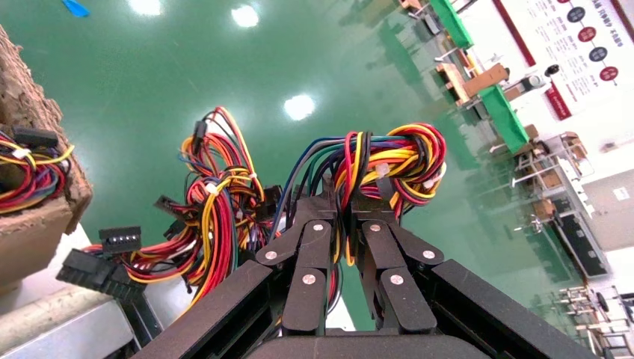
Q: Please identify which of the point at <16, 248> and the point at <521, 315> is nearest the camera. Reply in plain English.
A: The point at <521, 315> is nearer.
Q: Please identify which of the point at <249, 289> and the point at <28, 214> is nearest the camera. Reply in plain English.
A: The point at <249, 289> is nearer.
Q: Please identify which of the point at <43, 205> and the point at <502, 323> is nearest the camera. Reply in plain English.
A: The point at <502, 323> is nearer.
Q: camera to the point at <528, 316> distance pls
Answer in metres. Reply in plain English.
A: 0.076 m.
